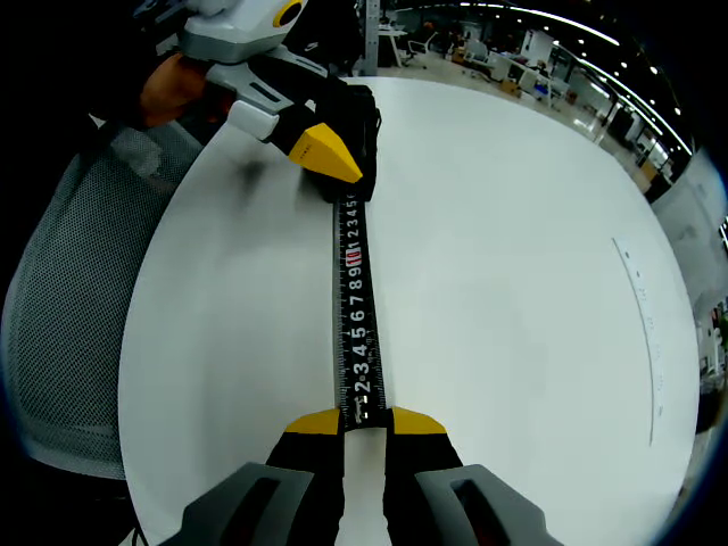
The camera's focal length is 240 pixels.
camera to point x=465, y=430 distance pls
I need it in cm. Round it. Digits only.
12

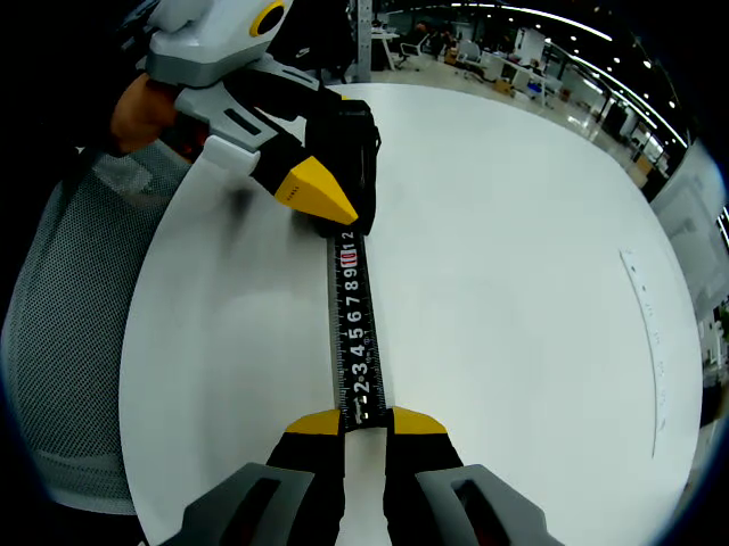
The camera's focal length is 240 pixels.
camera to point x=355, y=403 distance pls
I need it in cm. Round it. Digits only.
11

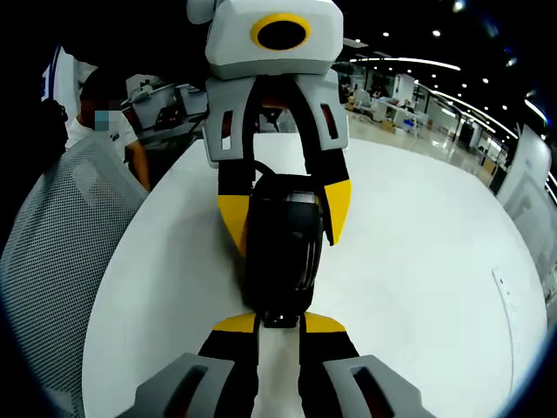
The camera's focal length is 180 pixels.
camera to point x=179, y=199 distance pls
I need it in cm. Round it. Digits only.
22

